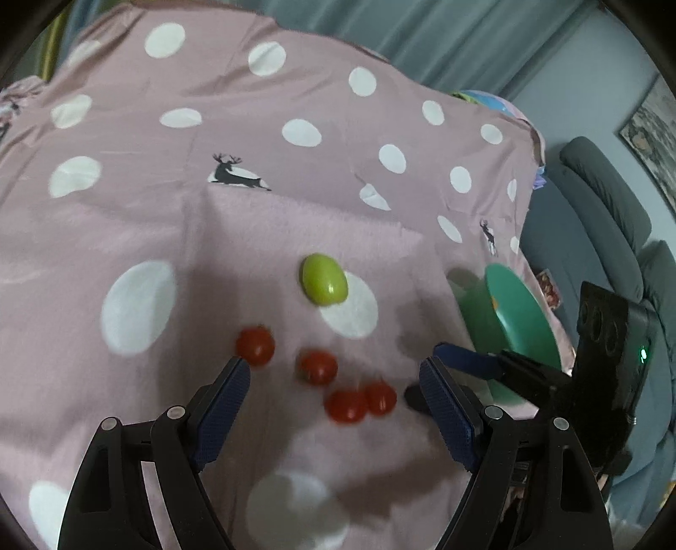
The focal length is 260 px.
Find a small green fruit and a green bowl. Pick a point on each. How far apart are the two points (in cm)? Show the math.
Small green fruit: at (322, 277), depth ~ 21.4 cm
Green bowl: at (503, 300), depth ~ 36.1 cm
Difference in the image plane ~ 28.6 cm
Depth difference = 36.1 - 21.4 = 14.7 cm
Distance = sqrt(difference in the image plane**2 + depth difference**2) = sqrt(28.6**2 + 14.7**2) = 32.2 cm
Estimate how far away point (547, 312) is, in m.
0.59
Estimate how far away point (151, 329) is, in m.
0.13
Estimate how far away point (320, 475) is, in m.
0.15
